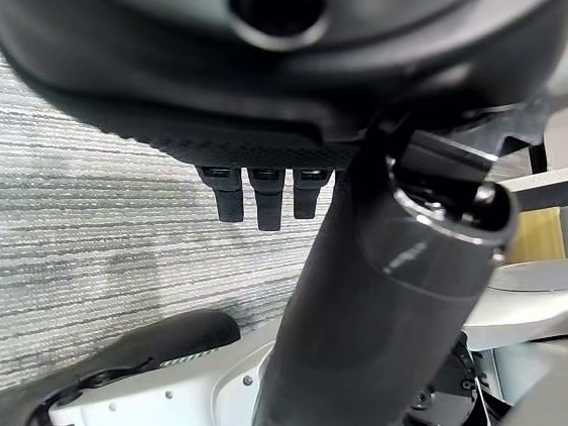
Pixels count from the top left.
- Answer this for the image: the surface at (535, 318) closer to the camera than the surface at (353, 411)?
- no
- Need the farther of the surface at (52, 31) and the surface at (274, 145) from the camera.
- The surface at (274, 145), it's more distant.
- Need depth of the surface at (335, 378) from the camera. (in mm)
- The camera is 62 mm from the surface at (335, 378).
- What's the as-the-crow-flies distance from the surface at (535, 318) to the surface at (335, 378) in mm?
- The distance is about 115 mm.
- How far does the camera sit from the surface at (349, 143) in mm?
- 66 mm or so.
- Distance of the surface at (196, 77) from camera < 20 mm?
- no
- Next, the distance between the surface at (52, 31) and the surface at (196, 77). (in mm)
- approx 19 mm
